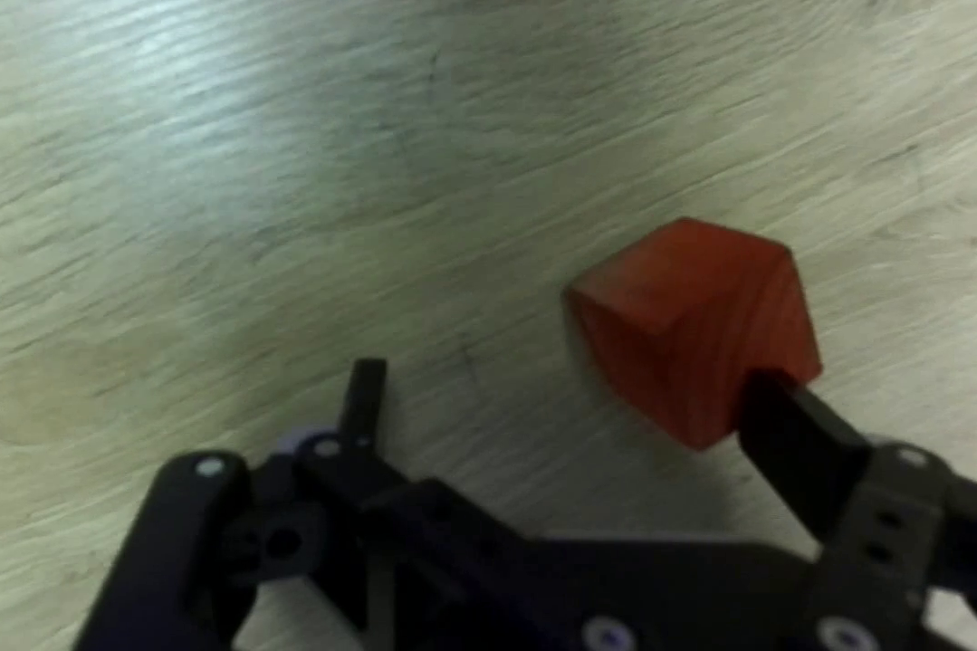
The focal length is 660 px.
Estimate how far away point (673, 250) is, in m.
0.17
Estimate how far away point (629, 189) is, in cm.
18.7
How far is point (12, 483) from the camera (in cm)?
16.4
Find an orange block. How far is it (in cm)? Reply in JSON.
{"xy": [689, 308], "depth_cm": 14.8}
